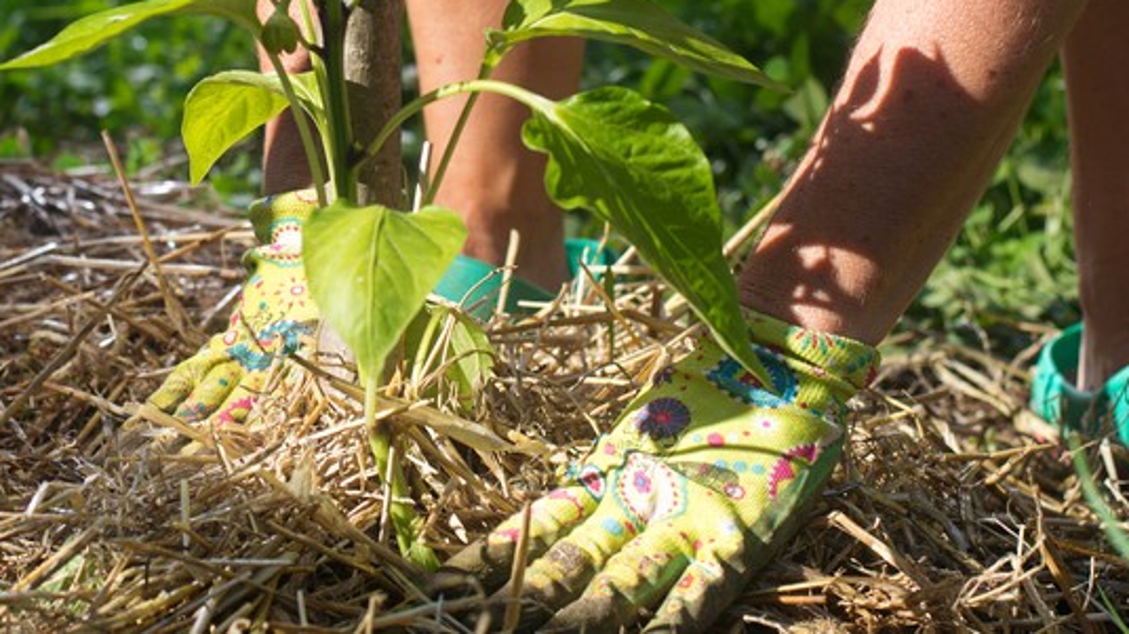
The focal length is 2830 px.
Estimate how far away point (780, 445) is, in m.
1.31
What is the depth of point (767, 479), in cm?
130.0
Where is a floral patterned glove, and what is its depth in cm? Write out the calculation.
Pixel: (251, 323)
Opposite edges: (199, 420), (312, 196)
Span in pixels = sqrt((312 - 199)^2 + (420 - 196)^2) = 251 px
Real span ≈ 12.8 cm
Distance from the camera = focal length * real span / span in pixels = 2830 * 12.8 / 251 = 144.3 cm
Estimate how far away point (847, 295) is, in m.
1.35
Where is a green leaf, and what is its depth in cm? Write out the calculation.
Pixel: (645, 192)
Opposite edges: (498, 91), (759, 371)
Span in pixels = sqrt((759 - 498)^2 + (371 - 91)^2) = 383 px
Real span ≈ 16.7 cm
Distance from the camera = focal length * real span / span in pixels = 2830 * 16.7 / 383 = 123.4 cm
